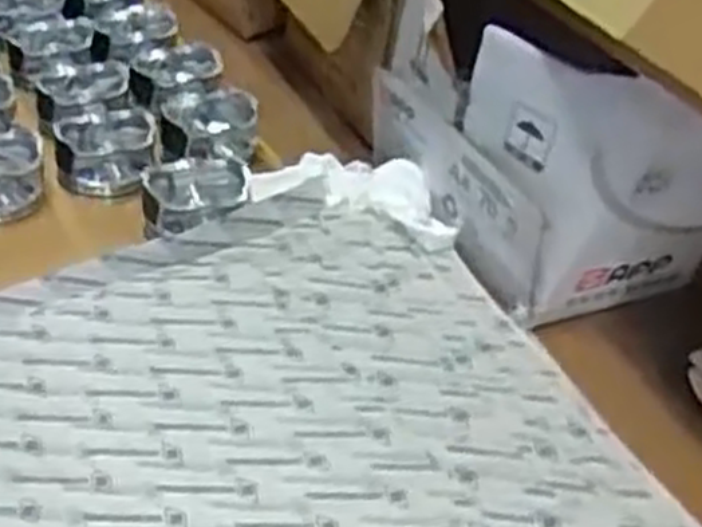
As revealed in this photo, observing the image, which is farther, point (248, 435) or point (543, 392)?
point (543, 392)

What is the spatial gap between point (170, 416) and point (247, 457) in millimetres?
55

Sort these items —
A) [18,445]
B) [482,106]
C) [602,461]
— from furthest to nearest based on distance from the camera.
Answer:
[482,106] > [602,461] > [18,445]

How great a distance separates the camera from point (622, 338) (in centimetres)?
78.6

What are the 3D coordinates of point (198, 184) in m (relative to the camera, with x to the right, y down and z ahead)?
(-0.115, -0.060, 0.796)

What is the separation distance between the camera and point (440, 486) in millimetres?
650

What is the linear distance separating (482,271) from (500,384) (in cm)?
11.7

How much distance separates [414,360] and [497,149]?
162 millimetres

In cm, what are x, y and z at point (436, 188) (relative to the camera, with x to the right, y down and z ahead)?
(6.3, -5.9, 85.0)

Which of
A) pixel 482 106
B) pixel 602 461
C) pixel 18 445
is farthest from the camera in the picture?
pixel 482 106

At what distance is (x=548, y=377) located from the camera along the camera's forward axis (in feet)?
2.471

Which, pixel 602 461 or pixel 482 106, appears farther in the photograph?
pixel 482 106

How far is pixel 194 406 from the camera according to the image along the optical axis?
0.669 meters

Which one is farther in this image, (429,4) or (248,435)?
(429,4)

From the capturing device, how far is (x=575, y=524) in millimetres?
646

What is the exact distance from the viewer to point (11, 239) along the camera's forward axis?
787mm

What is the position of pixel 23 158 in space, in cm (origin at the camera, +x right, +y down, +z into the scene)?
(-26.0, -8.2, 80.8)

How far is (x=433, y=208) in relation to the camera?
85.1cm

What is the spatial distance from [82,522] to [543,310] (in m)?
0.362

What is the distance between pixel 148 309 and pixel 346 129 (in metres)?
0.370

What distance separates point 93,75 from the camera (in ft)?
3.032

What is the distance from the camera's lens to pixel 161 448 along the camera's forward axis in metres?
0.639

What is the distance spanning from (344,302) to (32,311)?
0.222 meters
